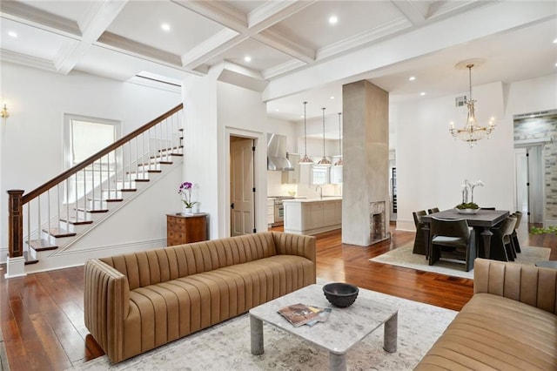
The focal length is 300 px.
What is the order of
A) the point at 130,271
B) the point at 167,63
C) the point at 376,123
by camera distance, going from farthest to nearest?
the point at 376,123 → the point at 167,63 → the point at 130,271

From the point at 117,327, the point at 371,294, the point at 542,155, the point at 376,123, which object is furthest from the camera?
the point at 542,155

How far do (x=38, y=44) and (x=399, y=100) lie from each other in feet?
25.2

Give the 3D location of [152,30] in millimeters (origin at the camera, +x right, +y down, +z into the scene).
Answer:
(-1850, -2285, 4363)

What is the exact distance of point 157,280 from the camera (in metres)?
2.79

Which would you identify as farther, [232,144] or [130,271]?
[232,144]

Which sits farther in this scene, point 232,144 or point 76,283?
point 232,144

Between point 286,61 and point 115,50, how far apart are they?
2879mm

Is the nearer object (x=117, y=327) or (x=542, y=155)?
(x=117, y=327)

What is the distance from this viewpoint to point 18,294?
140 inches

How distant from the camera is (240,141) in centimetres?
659

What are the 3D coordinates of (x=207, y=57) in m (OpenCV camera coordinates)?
(-1.20, -2.15, 5.01)

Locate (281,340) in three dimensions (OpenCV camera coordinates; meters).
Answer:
(0.03, 1.28, 2.45)

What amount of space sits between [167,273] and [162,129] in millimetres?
4819

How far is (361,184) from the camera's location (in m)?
6.15

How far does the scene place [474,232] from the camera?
4.54 metres

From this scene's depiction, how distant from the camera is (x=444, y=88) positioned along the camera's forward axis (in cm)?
677

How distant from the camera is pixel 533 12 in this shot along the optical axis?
346 cm

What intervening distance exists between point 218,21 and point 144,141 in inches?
154

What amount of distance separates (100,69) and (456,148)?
26.8ft

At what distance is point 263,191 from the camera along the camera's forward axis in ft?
20.8

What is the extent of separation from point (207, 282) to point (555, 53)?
6.73m

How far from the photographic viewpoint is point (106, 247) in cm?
527
